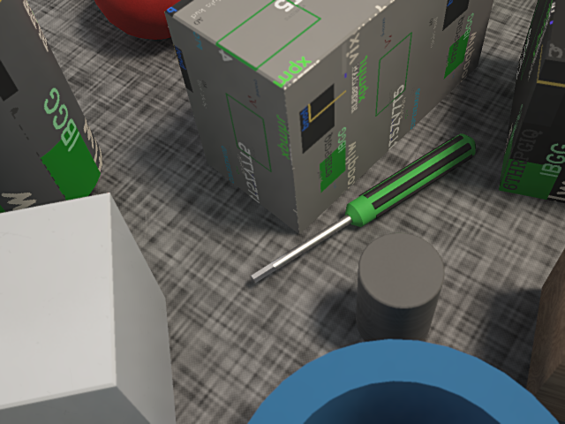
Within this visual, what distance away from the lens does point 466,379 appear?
188 millimetres

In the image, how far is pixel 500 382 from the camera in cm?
18.7

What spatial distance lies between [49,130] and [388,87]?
136 millimetres

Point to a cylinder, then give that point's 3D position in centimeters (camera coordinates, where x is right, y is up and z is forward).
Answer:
[398, 288], at (3.9, -2.5, 21.2)

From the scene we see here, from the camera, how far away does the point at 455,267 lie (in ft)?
0.859

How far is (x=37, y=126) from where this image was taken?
245mm

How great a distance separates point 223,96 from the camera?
0.782ft

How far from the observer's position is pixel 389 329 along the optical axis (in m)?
0.224

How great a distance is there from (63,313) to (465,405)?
0.119 metres

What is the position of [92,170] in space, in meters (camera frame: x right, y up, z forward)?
(-0.086, 0.019, 0.287)

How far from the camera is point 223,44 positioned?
0.214 metres

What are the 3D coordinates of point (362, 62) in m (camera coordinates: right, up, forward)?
(0.029, 0.054, 0.230)

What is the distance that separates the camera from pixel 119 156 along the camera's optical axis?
1.012ft

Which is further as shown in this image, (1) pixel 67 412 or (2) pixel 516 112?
(2) pixel 516 112

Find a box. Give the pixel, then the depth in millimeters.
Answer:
(316,87), 215 millimeters

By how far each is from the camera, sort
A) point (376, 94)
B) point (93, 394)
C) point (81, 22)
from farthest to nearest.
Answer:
point (81, 22) → point (376, 94) → point (93, 394)

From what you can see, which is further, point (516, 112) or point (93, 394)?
point (516, 112)

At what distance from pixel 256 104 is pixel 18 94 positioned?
8.7 cm

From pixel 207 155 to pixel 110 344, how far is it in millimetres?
137
